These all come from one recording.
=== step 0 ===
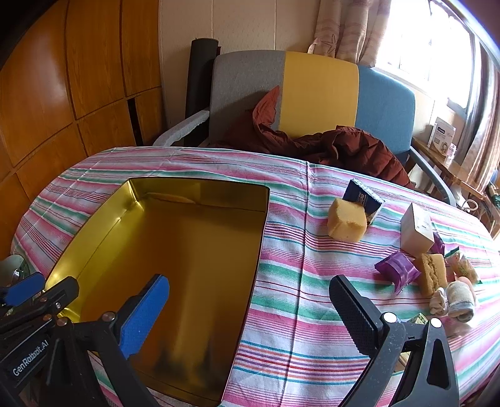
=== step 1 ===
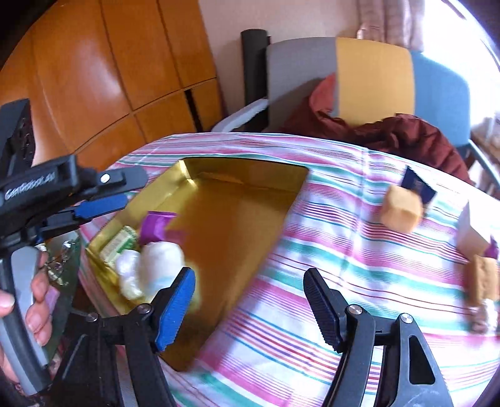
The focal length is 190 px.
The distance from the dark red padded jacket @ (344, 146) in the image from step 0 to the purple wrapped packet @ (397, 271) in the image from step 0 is 48cm.
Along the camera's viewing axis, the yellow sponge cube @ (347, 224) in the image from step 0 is 25cm out.
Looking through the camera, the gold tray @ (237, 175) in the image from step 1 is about 34cm away.
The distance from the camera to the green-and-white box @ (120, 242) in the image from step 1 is 25cm.
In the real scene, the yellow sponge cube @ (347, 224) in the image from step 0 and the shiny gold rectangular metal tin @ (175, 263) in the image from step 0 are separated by 25cm, point to point.
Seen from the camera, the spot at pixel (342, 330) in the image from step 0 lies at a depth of 17cm.
